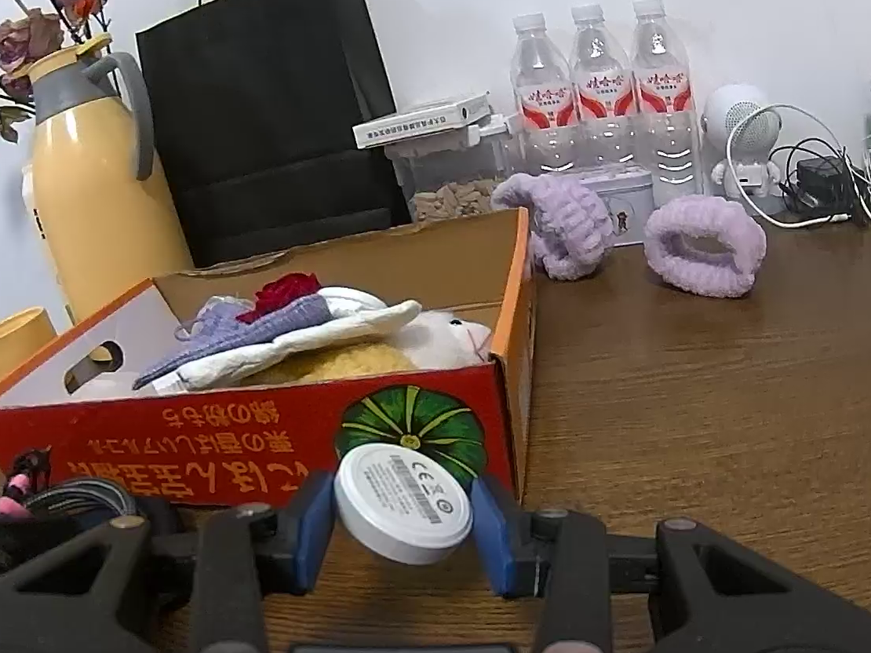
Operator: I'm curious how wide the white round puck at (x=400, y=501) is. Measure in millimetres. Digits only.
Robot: 32
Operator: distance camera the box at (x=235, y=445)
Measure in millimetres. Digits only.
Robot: 240
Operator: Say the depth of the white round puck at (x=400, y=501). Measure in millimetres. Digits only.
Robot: 127
